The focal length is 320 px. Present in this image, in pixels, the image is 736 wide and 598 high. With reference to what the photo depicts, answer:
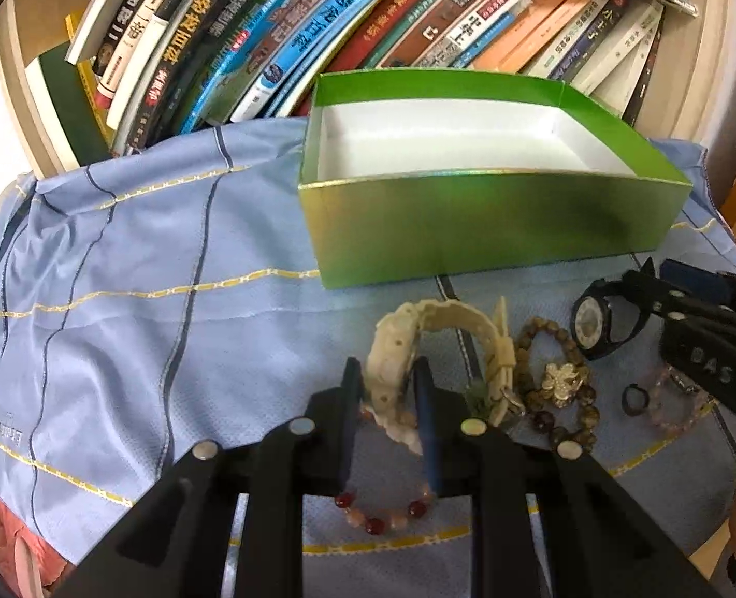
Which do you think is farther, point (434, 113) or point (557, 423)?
point (434, 113)

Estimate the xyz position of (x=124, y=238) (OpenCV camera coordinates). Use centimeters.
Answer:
(-24.2, -5.6, 24.3)

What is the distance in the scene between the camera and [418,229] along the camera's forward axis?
154mm

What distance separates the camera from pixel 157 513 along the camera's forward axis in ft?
0.152

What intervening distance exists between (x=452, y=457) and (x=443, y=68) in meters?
0.323

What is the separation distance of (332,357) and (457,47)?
305 millimetres

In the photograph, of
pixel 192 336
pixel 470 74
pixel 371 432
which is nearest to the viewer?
pixel 371 432

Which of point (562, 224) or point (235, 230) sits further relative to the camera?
point (235, 230)

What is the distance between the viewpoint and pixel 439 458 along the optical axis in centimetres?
7.1

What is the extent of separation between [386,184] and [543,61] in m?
0.306

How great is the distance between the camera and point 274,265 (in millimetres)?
204

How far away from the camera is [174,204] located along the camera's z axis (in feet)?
0.852

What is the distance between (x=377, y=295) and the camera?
18.4 cm

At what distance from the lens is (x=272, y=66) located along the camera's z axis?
251 mm

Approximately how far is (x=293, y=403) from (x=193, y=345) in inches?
2.99

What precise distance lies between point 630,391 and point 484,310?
106 millimetres

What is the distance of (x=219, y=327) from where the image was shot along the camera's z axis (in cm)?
18.0

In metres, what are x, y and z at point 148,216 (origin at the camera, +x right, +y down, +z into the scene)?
(-0.222, -0.080, 0.257)

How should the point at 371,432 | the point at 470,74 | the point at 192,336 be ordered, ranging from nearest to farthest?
the point at 371,432 → the point at 192,336 → the point at 470,74

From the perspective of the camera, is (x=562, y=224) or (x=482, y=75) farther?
(x=482, y=75)

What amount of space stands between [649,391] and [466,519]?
0.134 metres

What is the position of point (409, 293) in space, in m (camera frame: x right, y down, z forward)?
(0.024, -0.003, 0.183)

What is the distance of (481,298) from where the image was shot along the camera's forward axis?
0.177 meters
